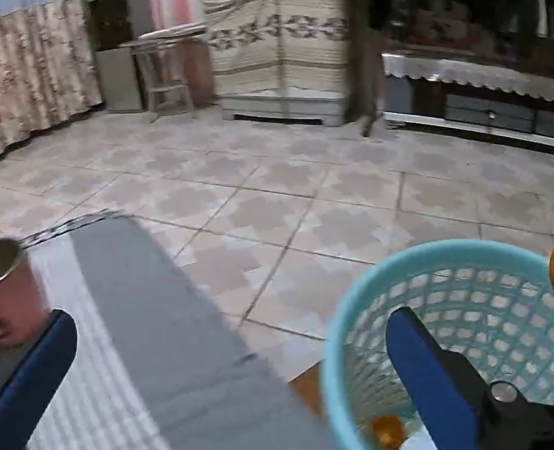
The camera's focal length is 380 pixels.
**Question:** How far from the camera would you say the light blue basket seen at 469,248 is? Give it in centimeters.
**Answer:** It's roughly 30.1 cm from the lens.

**Question:** When you look at this picture and think about how far things are from the camera, which would you say is nearer, point 215,430 or point 367,26?
**Answer:** I'd say point 215,430.

**Question:** How far into the scene is the grey striped tablecloth seen at 137,400, counting from the camera? Give it in centimeters.
**Answer:** 21.6 cm, roughly.

